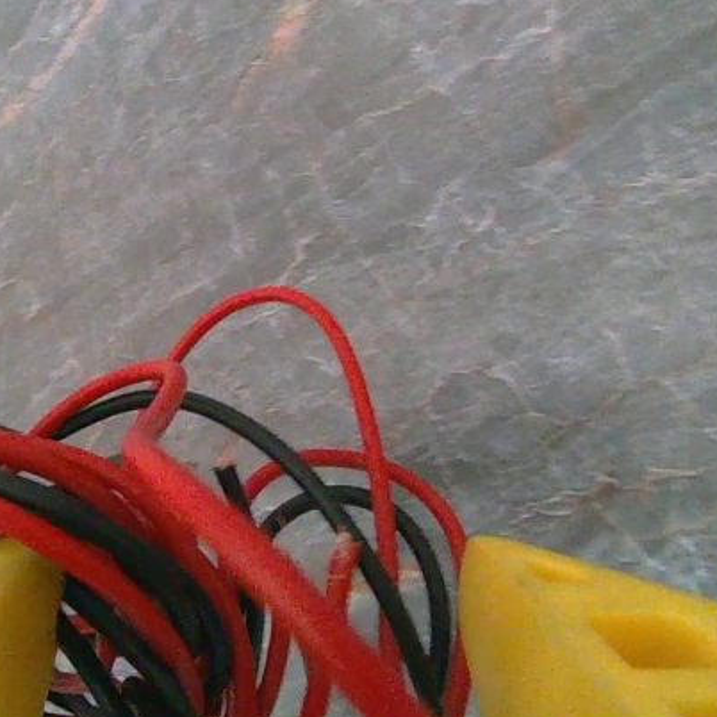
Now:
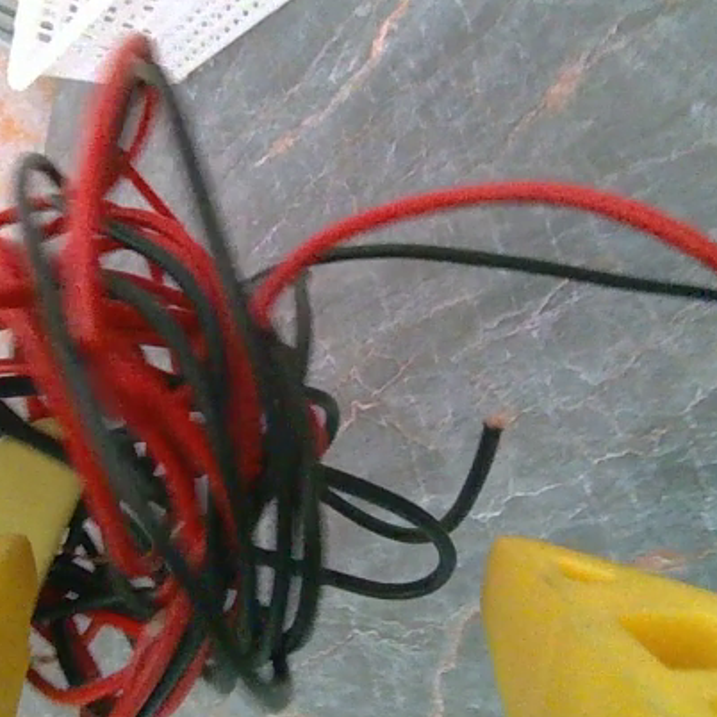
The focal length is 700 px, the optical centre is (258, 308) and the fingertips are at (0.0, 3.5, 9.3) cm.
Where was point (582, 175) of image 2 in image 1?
[311, 133]
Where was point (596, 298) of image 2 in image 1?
[332, 276]
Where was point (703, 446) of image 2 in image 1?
[444, 441]
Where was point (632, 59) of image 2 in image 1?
out of view
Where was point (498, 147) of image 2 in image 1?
[226, 103]
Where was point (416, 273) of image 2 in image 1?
[152, 257]
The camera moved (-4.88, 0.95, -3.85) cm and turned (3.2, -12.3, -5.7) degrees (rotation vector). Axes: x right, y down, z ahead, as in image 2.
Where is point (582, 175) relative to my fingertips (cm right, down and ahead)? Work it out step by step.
Same point in image 1: (311, 133)
Lens distortion: small
With the camera's turn undone = (311, 133) rotated by (-3.2, 12.3, 5.7) degrees = (481, 181)
Parallax in x = 481 - 582 = -101 px
Pixels from centre = 481 - 258 = 223 px
Depth = (focal length · move right - pixels from centre · move ahead) / parallax = (700 · (-4.88) - 223 · (-3.85)) / (-101) = (-3416 - (-858.55)) / (-101) = -2557.45 / (-101) = 25.3 cm
Right of the camera = (x - centre x) · depth / focal length = (582 - 258) · 25.3 / 700 = 11.7 cm
Down from the camera = (y - centre y) · depth / focal length = (175 - 308) · 25.3 / 700 = -4.8 cm
Offset = (right, down, depth) - fingertips = (11.7, -4.8, 25.3) - (0.0, 3.5, 9.3) = (11.7, -8.3, 16.0) cm
Between the fingers? no
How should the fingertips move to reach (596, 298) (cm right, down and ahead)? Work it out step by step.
Same point in image 1: (332, 276)
Lens distortion: small
With the camera's turn undone = (332, 276) rotated by (-3.2, 12.3, 5.7) degrees = (491, 330)
Parallax in x = 491 - 596 = -105 px
Pixels from centre = 491 - 258 = 233 px
Depth = (focal length · move right - pixels from centre · move ahead) / parallax = (700 · (-4.88) - 233 · (-3.85)) / (-105) = (-3416 - (-897.05)) / (-105) = -2518.95 / (-105) = 24.0 cm
Right of the camera = (x - centre x) · depth / focal length = (596 - 258) · 24.0 / 700 = 11.6 cm
Down from the camera = (y - centre y) · depth / focal length = (298 - 308) · 24.0 / 700 = -0.3 cm
Offset = (right, down, depth) - fingertips = (11.6, -0.3, 24.0) - (0.0, 3.5, 9.3) = (11.6, -3.8, 14.7) cm
Between the fingers? no
